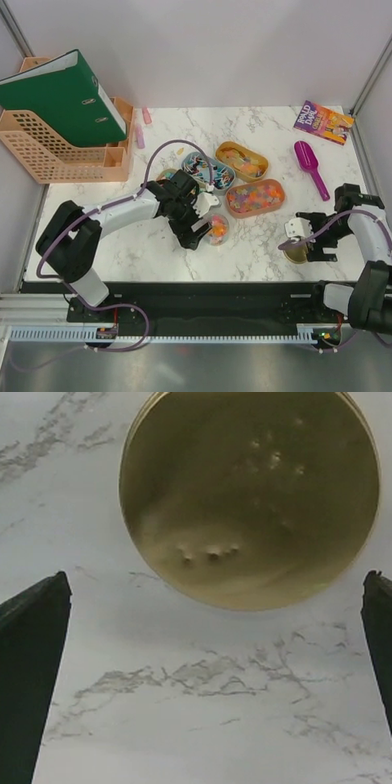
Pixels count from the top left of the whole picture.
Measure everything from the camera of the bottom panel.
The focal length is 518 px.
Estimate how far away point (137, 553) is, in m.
0.184
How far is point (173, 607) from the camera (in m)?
0.191
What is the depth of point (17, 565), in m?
0.187
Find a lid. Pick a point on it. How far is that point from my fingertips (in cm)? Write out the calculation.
Where the fingertips would meet: at (214, 597), depth ≈ 14.9 cm
Lid: at (250, 478), depth ≈ 16.1 cm
Ahead = object depth − fingertip depth = 16.1 − 14.9 = 1.2 cm
Right of the fingertips ≈ 1.1 cm
Down from the fingertips ≈ -3.5 cm
Total distance = √(ahead² + right² + down²) = √(1.2² + 1.1² + (-3.5)²) = 3.9 cm
